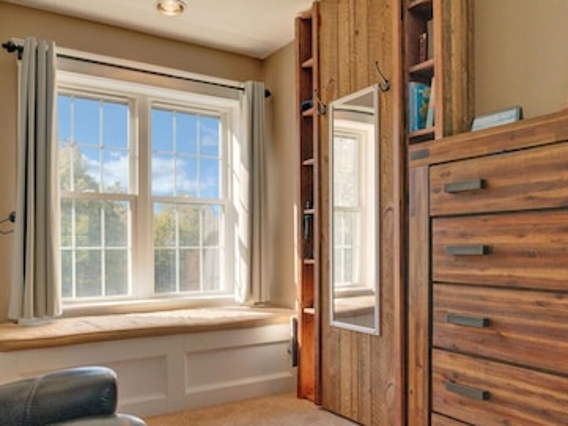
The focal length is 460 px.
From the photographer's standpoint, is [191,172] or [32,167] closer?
[32,167]

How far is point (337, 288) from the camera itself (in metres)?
2.86

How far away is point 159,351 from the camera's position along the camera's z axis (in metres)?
2.68

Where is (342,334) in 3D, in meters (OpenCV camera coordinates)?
(0.33, 0.74, 2.83)

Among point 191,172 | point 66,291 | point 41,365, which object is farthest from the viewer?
point 191,172

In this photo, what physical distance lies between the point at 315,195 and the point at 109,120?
5.15 feet

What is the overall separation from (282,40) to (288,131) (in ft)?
2.20

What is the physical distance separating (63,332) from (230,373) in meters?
1.13

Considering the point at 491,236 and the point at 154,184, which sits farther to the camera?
the point at 154,184

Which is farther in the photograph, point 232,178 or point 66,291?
point 232,178

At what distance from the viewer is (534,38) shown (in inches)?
91.6

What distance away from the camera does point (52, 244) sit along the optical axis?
264cm

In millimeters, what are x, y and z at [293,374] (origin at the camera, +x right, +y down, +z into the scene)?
(54, 1159, 3270)

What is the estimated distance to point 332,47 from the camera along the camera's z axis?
3.00m

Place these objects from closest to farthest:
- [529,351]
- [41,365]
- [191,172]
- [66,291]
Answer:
1. [529,351]
2. [41,365]
3. [66,291]
4. [191,172]

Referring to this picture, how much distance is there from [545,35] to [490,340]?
4.53 feet

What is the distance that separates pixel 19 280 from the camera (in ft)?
8.24

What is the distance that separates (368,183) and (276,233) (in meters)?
1.15

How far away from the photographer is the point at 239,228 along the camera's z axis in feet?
11.9

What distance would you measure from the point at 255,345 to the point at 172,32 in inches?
89.9

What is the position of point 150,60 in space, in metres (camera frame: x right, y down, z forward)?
(-0.97, -1.10, 3.27)

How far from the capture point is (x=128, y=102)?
329cm

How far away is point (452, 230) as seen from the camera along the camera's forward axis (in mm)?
1925
